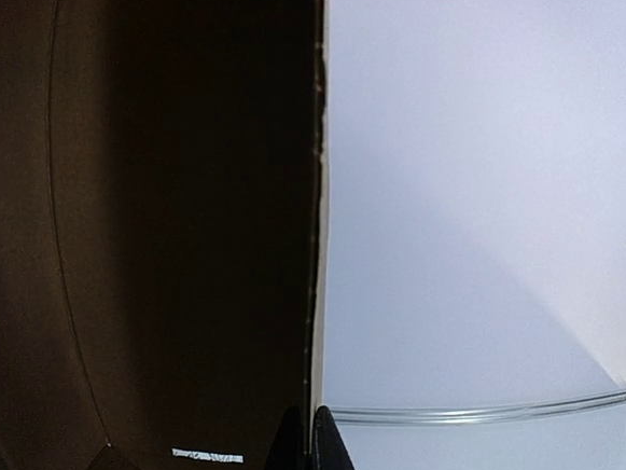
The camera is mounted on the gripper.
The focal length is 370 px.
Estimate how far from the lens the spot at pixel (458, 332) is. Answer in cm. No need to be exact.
approx. 71 cm
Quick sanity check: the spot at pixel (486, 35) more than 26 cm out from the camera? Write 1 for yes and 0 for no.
1
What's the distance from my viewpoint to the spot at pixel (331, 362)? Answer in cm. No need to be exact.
approx. 76 cm
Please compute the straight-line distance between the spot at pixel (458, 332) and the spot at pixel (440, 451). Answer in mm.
approx. 271 mm
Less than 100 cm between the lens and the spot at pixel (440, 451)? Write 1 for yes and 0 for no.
1
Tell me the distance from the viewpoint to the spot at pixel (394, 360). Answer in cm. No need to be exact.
approx. 74 cm
